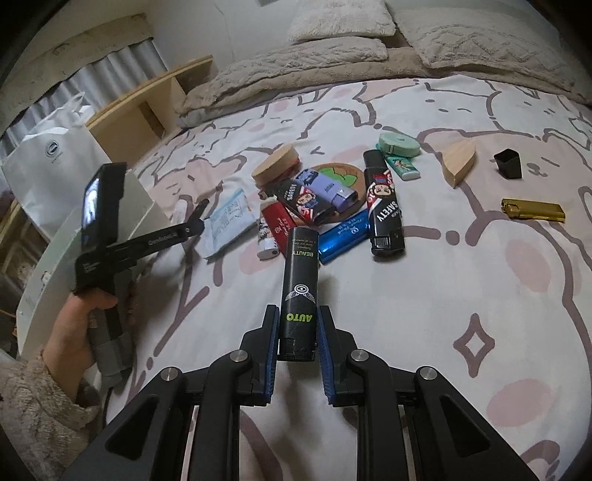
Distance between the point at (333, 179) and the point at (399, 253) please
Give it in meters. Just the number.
0.095
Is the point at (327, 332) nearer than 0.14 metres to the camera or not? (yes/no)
Yes.
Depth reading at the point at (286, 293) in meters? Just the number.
0.120
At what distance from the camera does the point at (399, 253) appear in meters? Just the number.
0.151
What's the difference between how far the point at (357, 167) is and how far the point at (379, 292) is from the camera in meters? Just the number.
0.093
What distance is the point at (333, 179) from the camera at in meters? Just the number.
0.203
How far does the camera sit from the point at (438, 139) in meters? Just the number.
0.222
